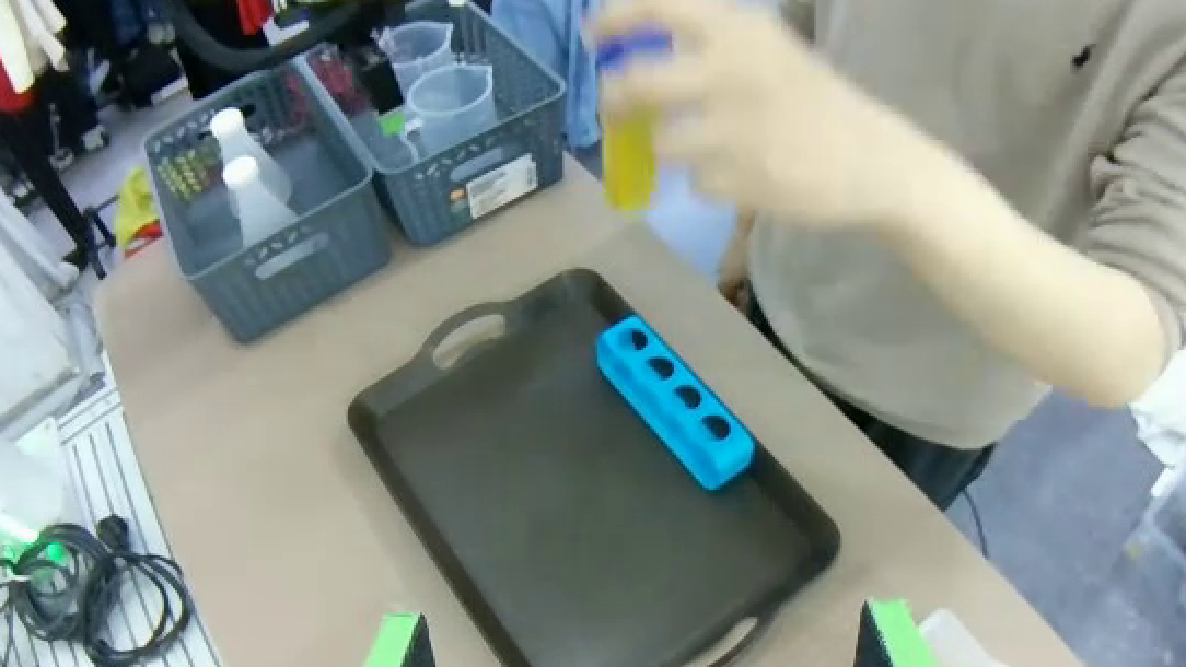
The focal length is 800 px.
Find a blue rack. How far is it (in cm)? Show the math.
Location: (677, 401)
Opposite edges: (608, 328), (739, 475)
Apparent size = √((739 − 608)² + (475 − 328)²) = 197 px
True size ≈ 17.8 cm
Depth = focal length × true size ÷ apparent size = 800 × 17.8 ÷ 197 = 72.3 cm
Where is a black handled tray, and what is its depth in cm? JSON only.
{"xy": [570, 539], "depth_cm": 67.0}
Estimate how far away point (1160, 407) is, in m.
1.660
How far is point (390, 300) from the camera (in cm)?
82.0
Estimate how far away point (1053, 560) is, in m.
1.550
